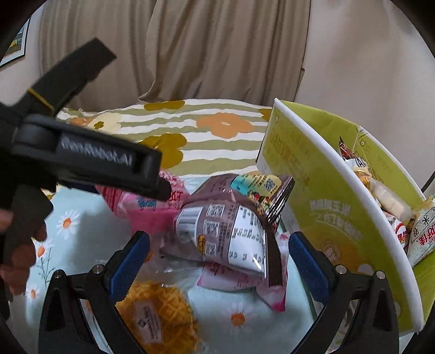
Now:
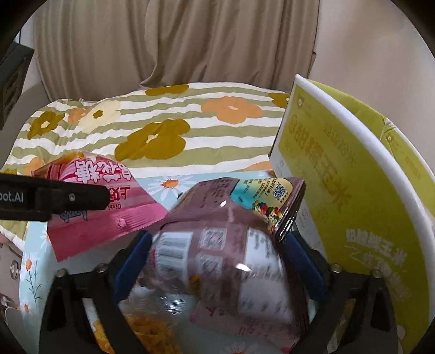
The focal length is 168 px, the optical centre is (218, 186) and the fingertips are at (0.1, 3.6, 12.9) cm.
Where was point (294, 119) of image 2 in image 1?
[273, 131]
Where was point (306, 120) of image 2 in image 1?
[281, 132]
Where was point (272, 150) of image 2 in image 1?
[258, 157]
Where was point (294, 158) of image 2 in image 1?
[273, 160]
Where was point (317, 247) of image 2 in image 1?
[294, 222]
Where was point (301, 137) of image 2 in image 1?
[278, 144]
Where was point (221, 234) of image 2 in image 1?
[221, 207]
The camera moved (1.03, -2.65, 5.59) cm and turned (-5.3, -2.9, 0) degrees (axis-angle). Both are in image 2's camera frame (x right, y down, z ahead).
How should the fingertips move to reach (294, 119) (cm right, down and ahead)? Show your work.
In image 1: (273, 131)
Lens distortion: too large to triangulate
Depth by eye ≈ 14.2 cm
Right of the camera ≈ 7.4 cm
Down from the camera ≈ -6.5 cm
Offset = (right, down, depth) − fingertips = (7.4, -6.5, 14.2) − (0.1, 3.6, 12.9) = (7.3, -10.1, 1.3) cm
Between the fingers? no
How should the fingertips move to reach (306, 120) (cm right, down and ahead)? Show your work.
In image 1: (281, 132)
Lens distortion: too large to triangulate
Depth by eye ≈ 12.3 cm
Right of the camera ≈ 7.6 cm
Down from the camera ≈ -5.7 cm
Offset = (right, down, depth) − fingertips = (7.6, -5.7, 12.3) − (0.1, 3.6, 12.9) = (7.5, -9.3, -0.6) cm
Between the fingers? no
